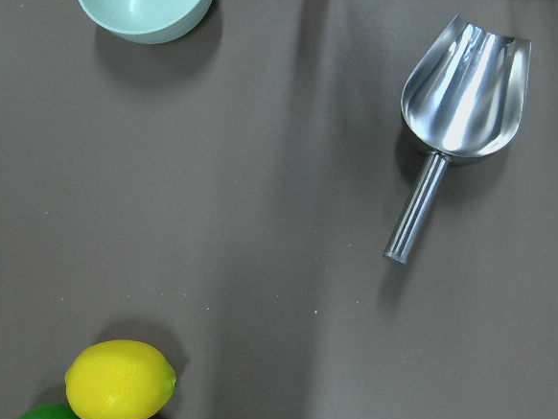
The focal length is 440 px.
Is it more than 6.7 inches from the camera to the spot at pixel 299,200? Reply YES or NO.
YES
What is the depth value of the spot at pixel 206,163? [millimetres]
428
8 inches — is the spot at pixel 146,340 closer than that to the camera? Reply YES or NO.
NO
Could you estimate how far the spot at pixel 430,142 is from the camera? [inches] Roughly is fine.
14
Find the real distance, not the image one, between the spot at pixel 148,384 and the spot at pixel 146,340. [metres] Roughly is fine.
0.06
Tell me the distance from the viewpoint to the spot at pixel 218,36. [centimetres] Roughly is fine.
45
